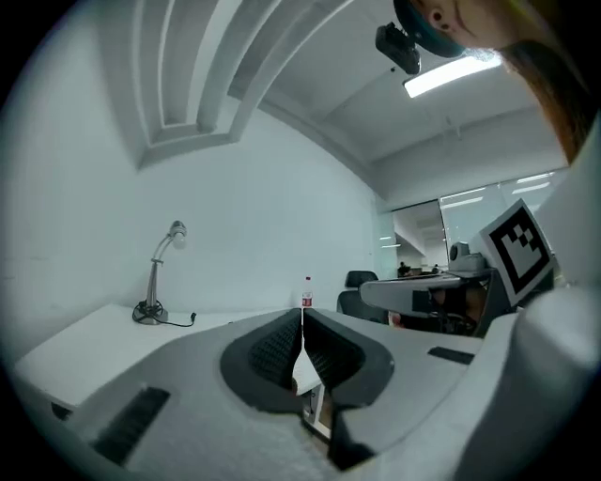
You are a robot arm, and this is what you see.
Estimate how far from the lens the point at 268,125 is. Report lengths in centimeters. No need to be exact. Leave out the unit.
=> 103
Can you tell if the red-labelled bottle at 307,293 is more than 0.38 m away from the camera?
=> Yes.
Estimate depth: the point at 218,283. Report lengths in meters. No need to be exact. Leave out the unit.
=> 0.69
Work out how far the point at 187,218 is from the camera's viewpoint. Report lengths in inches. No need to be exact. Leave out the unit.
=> 25
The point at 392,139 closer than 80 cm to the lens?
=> No.
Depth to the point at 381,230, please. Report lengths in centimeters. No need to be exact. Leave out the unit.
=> 205
